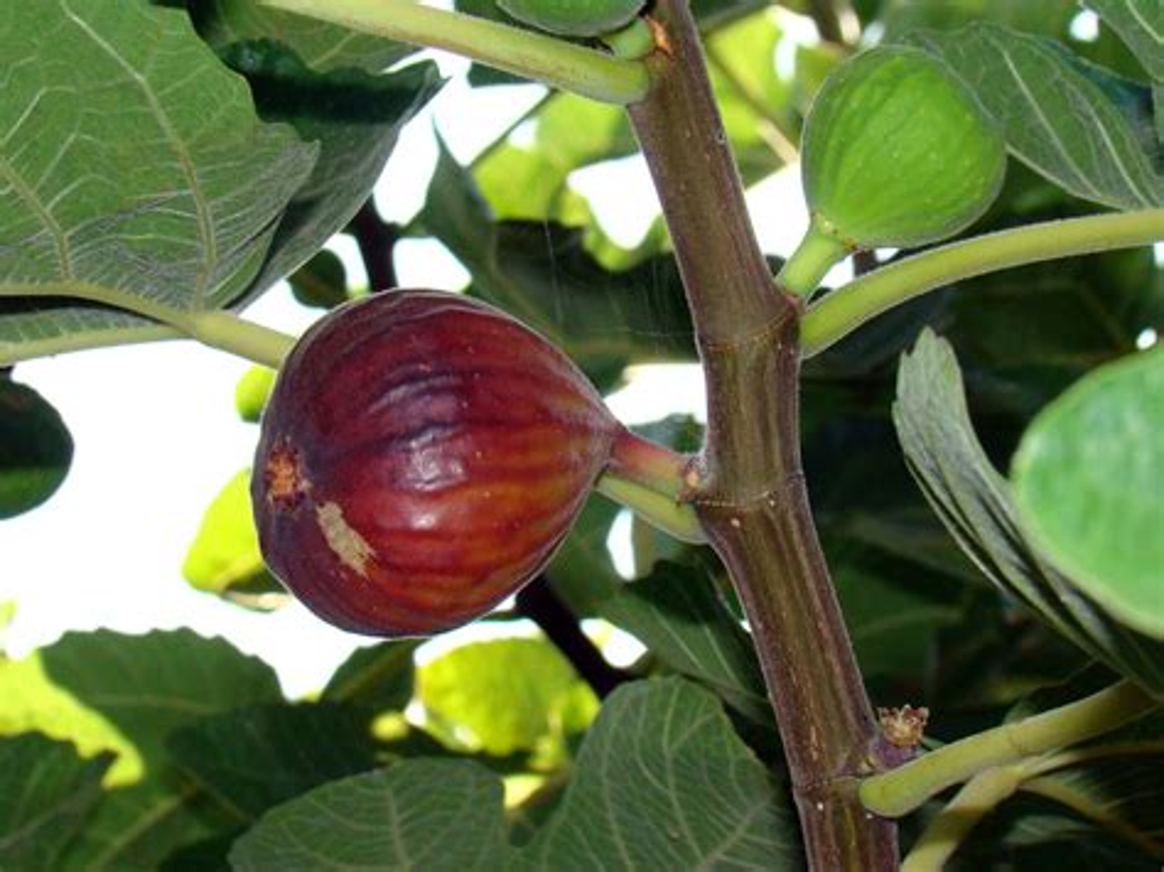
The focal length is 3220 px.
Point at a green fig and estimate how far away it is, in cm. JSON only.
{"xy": [892, 160], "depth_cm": 46.3}
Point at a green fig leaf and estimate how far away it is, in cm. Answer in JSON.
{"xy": [499, 693], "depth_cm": 79.9}
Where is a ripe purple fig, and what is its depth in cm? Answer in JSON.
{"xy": [423, 463], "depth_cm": 46.0}
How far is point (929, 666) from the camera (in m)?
0.734
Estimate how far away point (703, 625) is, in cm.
58.1
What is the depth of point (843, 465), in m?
0.732
